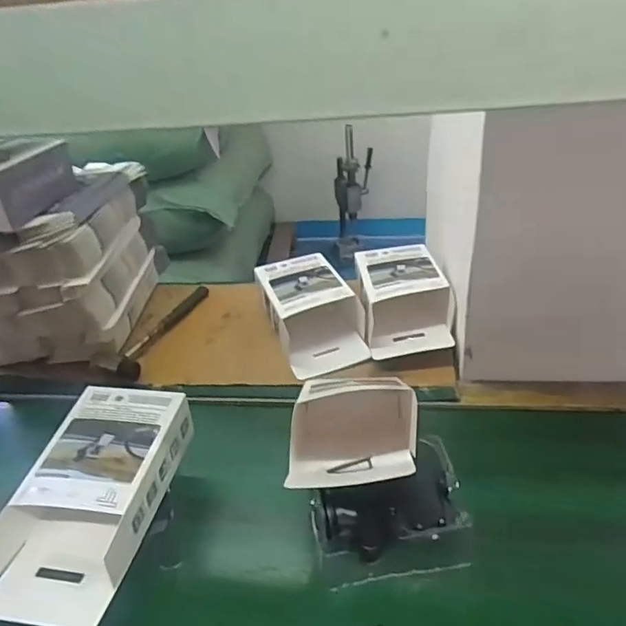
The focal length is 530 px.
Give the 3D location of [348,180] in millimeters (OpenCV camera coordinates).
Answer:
(176, -657, 2642)

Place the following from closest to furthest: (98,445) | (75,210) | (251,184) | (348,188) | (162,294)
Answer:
1. (98,445)
2. (75,210)
3. (162,294)
4. (251,184)
5. (348,188)

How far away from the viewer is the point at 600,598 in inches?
19.86

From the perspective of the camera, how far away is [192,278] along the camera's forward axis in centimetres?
204.3

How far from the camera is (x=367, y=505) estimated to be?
0.59 meters

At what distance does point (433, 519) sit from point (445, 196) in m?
0.70

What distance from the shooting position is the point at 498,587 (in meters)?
0.54

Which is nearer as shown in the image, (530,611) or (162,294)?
(530,611)

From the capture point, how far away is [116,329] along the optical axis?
0.93 meters

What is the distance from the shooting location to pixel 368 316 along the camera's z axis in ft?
2.91

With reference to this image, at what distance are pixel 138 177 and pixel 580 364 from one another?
34.41 inches

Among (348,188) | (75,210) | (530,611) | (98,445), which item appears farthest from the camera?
(348,188)

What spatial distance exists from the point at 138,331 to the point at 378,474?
0.64 metres

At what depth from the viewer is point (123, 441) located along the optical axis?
1.950 feet

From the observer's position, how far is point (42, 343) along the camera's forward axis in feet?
3.13

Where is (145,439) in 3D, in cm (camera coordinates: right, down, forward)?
(-18.9, 14.3, 60.0)

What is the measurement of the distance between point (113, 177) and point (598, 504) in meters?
0.92

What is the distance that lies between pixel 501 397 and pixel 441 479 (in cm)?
22.1

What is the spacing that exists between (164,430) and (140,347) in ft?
1.22

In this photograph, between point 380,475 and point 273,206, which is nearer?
point 380,475

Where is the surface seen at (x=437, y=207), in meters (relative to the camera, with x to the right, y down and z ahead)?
(0.274, -0.233, 1.173)

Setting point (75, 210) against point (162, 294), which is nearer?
point (75, 210)

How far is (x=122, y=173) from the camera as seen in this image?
1023 mm
